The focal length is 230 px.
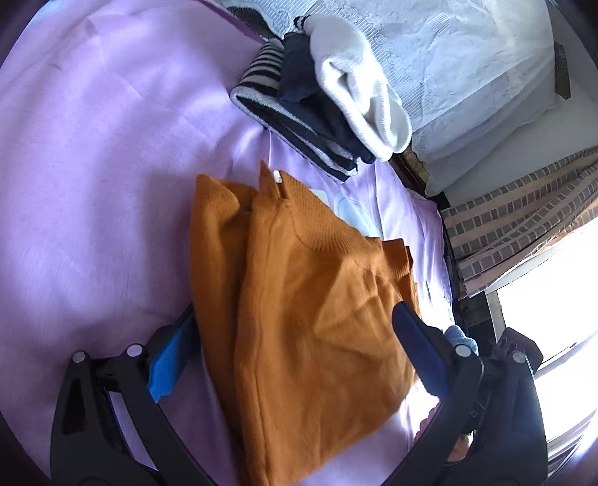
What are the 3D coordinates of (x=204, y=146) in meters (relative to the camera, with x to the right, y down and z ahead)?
(-0.066, -0.064, 0.143)

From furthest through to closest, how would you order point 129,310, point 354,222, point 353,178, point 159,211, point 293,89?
point 353,178 > point 354,222 > point 293,89 > point 159,211 > point 129,310

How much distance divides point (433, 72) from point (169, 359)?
0.729 m

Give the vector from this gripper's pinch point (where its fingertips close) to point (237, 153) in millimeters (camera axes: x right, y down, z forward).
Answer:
(-49, -102, 41)

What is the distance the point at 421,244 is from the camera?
1.757 feet

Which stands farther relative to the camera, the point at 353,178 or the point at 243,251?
the point at 353,178

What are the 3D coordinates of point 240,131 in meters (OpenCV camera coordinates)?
(-0.053, -0.097, 0.190)

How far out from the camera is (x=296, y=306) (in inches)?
4.95

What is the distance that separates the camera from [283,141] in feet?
0.832

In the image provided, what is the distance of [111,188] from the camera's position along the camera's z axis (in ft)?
0.262

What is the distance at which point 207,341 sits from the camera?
0.278 feet

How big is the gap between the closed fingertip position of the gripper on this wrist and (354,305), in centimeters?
5.4

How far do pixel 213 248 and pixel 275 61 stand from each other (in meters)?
0.282

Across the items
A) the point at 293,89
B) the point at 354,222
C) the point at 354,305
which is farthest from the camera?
the point at 354,222

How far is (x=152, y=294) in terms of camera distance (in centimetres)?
8.1

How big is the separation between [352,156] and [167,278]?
27.3cm

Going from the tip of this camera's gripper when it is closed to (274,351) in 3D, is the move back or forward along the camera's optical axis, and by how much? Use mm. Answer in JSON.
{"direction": "back", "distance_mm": 33}

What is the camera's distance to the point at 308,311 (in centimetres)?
12.8

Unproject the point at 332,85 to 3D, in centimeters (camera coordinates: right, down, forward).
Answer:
(3.0, -13.7, 17.3)

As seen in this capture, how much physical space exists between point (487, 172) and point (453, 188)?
203mm

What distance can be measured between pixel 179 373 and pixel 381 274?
0.742 ft

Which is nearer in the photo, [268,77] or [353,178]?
[268,77]

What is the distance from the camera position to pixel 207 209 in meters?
0.103

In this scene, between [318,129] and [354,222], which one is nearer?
[318,129]

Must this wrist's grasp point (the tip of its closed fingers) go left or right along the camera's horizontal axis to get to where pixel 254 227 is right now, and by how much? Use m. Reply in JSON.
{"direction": "left", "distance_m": 0.021}

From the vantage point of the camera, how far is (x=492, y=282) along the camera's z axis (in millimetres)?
589

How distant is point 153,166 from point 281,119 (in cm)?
17.2
